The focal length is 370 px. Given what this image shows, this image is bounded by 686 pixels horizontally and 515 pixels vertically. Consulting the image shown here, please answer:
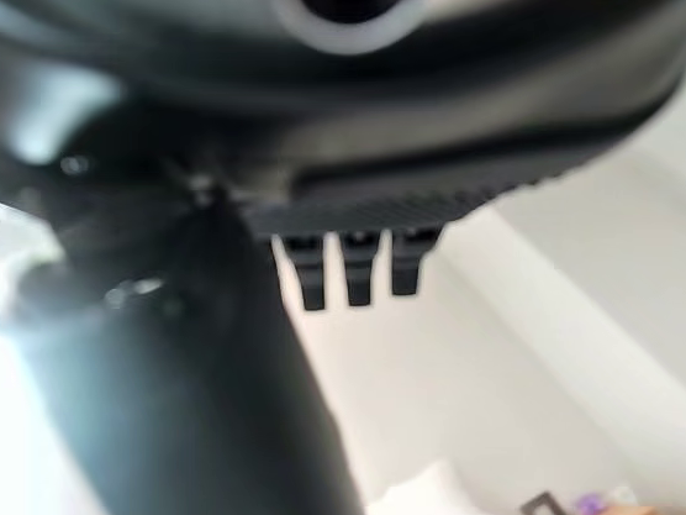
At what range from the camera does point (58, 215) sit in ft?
0.177

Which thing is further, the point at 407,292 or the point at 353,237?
the point at 407,292

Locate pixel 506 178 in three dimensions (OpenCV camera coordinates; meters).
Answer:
(0.028, -0.014, 0.063)

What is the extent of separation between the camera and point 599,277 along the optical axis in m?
0.883

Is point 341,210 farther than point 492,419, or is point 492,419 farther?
point 492,419

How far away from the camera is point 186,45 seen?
0.150 ft

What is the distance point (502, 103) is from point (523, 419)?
1236 millimetres

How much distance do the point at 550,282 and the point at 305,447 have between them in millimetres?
1039

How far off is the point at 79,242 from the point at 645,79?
8.5cm

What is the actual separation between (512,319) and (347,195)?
4.061 ft

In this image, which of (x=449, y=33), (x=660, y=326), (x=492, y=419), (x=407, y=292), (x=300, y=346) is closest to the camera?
(x=449, y=33)

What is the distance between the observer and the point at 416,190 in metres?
0.065

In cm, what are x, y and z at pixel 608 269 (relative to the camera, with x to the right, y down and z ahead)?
(65.1, 3.0, 89.0)

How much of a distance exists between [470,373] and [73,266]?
119.9cm

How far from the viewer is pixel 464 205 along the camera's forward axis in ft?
0.241

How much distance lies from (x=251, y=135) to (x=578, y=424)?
131.8cm

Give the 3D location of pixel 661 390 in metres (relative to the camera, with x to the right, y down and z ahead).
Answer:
(0.729, 0.304, 0.820)

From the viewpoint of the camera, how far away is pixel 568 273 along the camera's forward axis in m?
0.885

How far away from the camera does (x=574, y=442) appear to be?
1.038 m

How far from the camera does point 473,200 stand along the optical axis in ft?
0.233

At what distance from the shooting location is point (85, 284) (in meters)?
0.053

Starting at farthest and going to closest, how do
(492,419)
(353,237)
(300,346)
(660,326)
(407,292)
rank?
(492,419)
(660,326)
(407,292)
(353,237)
(300,346)

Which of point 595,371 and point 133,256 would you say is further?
point 595,371
